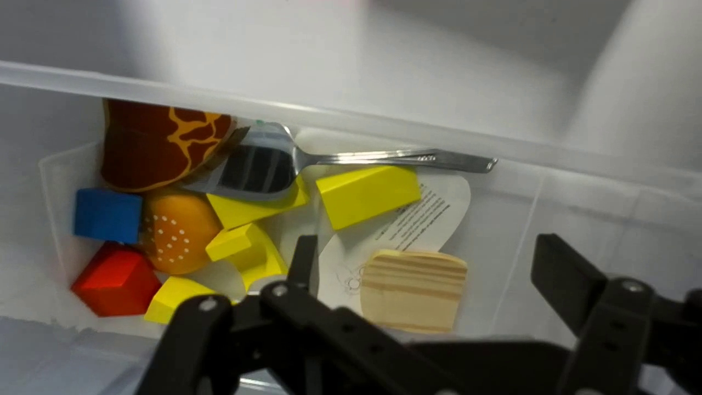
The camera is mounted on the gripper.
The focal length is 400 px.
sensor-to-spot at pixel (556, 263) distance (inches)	5.6
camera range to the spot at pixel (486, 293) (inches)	12.1
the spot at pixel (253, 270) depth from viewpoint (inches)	10.2
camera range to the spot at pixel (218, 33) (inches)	9.4
